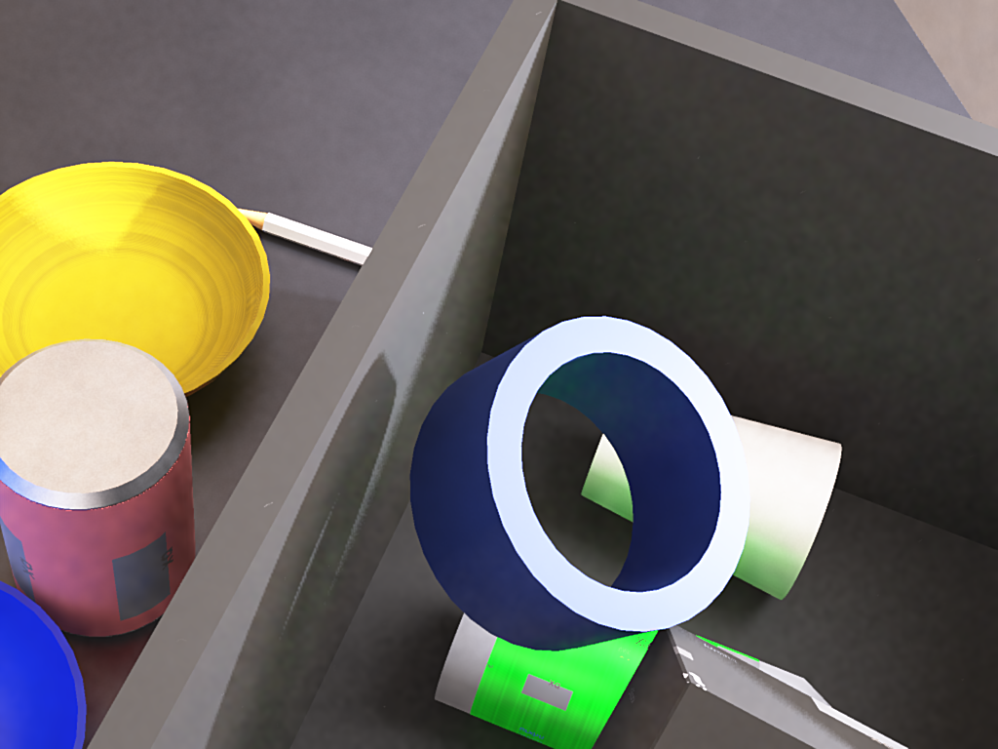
Prompt: How far does the can at 95,485 lie from the point of view of this shot?
Response: 54.2 centimetres

Prompt: For the bowl at 130,267 and the point at 169,395, whose distance to the camera is larger?
Response: the bowl at 130,267

Prompt: Tell me if the point at 116,509 is beyond 25 centimetres from the camera.
Response: yes

